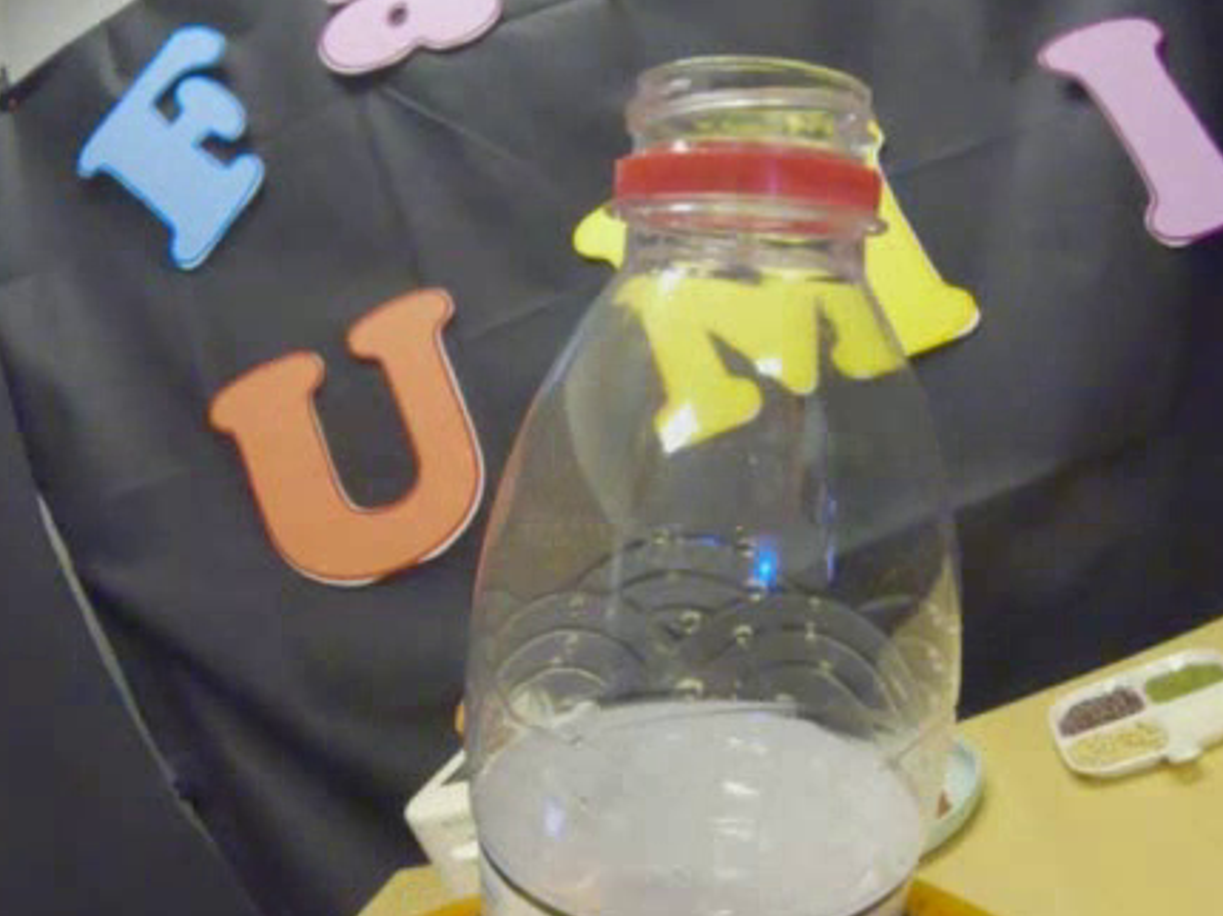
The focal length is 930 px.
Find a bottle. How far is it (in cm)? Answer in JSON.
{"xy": [715, 610], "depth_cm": 9.1}
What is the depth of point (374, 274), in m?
0.787
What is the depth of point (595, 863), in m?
0.093
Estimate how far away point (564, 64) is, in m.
0.725
